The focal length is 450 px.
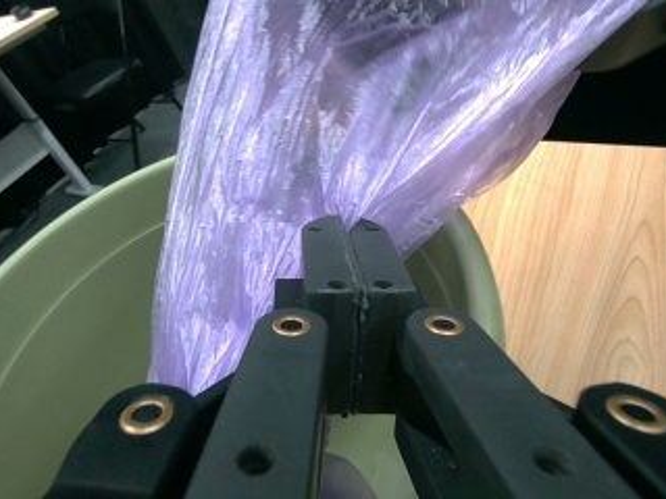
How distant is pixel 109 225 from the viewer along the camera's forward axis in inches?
9.05

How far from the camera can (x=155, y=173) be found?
0.758ft

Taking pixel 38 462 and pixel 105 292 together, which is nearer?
pixel 38 462

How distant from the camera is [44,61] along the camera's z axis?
188.8cm

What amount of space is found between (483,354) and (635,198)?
40.4 centimetres

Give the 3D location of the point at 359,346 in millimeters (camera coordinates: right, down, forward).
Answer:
(5, 18, 86)

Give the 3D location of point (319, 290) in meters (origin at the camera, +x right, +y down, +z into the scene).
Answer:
(-0.003, 0.008, 0.085)

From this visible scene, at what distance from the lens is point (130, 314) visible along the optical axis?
0.803 ft

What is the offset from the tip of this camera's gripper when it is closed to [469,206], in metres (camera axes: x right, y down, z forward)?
(0.126, -0.043, 0.325)

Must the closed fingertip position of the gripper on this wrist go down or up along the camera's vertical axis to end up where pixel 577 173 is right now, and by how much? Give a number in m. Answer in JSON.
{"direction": "up", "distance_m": 0.072}

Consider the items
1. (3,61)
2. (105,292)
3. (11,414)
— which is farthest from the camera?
(3,61)

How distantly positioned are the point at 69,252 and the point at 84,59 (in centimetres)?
221.3

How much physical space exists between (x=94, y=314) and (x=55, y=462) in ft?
0.236

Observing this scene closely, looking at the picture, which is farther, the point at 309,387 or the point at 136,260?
the point at 136,260

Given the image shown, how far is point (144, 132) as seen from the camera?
2.182 m

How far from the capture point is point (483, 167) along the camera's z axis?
13.0 centimetres

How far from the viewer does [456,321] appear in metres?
0.078

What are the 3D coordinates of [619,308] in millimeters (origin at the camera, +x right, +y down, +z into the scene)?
(202, 42, 331)

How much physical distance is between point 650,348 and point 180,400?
0.340 m

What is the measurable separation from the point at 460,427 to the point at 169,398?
0.126ft

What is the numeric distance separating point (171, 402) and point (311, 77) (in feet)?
0.386

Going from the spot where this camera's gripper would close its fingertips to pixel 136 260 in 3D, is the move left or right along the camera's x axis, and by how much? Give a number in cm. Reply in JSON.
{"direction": "left", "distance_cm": 11.1}

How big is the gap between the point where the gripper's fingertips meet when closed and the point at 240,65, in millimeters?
83

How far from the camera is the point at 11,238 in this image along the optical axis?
1854mm

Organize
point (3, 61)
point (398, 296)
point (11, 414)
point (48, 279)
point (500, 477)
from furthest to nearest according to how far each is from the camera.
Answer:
point (3, 61)
point (48, 279)
point (11, 414)
point (398, 296)
point (500, 477)

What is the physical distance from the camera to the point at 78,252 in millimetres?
223

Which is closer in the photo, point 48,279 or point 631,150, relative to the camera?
point 48,279
